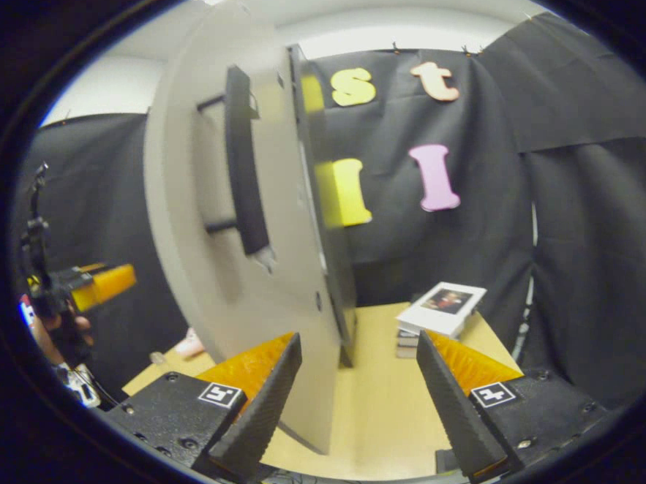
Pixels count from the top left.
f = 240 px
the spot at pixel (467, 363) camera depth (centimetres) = 8.7
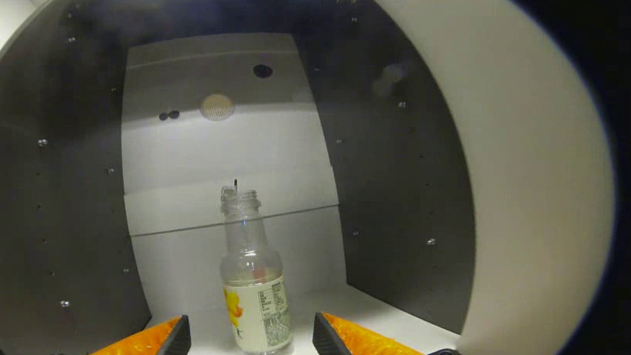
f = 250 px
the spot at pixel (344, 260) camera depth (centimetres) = 46.9
